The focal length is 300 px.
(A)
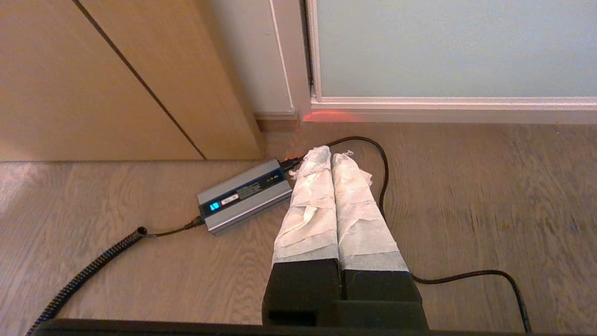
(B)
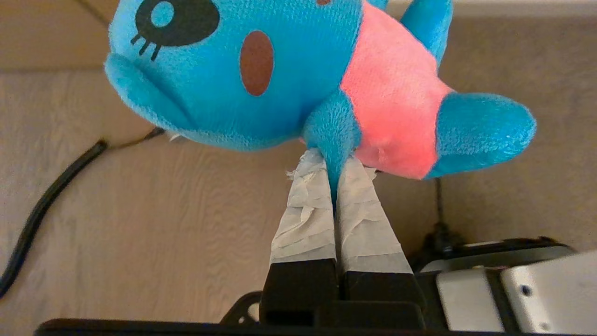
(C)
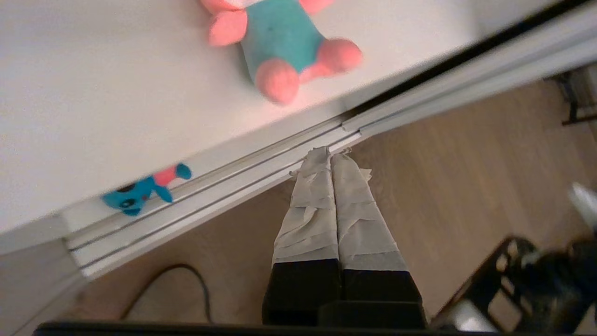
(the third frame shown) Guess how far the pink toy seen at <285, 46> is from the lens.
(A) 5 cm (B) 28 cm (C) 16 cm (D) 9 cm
(B)
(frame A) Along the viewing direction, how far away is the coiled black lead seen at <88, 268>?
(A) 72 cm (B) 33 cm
(A)
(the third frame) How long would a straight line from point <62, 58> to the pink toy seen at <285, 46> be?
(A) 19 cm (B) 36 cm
(A)
